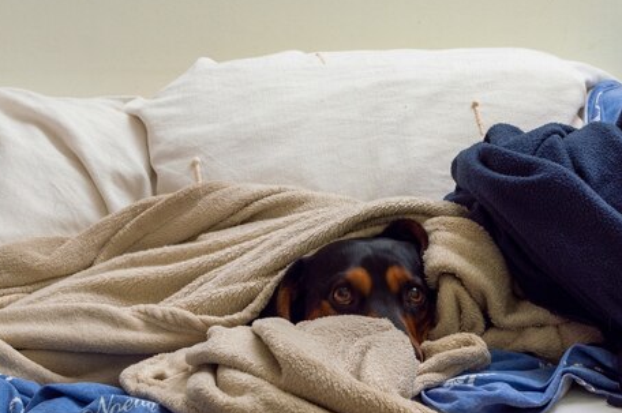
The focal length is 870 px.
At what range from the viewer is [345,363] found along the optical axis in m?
0.99

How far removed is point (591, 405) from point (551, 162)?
0.31 metres

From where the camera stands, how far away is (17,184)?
156cm

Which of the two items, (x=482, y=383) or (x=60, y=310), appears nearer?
(x=482, y=383)

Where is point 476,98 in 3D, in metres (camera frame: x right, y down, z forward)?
(0.31, -0.20, 1.60)

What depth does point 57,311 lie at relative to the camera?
49.1 inches

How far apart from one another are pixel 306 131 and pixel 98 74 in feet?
1.86

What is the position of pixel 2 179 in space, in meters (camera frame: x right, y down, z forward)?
(-0.54, -0.05, 1.57)

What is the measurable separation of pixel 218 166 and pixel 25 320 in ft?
1.58

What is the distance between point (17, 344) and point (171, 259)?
0.28 metres

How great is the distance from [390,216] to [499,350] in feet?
0.93

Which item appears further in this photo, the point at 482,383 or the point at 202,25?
the point at 202,25

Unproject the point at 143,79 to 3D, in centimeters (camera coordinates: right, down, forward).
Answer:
(-36, -28, 193)

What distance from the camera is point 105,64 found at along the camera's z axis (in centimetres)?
191

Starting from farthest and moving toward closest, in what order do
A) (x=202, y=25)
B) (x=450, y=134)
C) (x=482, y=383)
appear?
(x=202, y=25) → (x=450, y=134) → (x=482, y=383)

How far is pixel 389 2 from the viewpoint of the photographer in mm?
1916

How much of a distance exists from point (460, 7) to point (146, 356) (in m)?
1.11

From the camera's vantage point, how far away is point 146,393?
102cm

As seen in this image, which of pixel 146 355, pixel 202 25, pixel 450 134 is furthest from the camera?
pixel 202 25

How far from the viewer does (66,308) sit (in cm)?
125

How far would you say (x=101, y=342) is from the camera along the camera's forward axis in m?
1.18

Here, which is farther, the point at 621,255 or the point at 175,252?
the point at 175,252

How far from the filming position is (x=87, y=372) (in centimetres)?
121
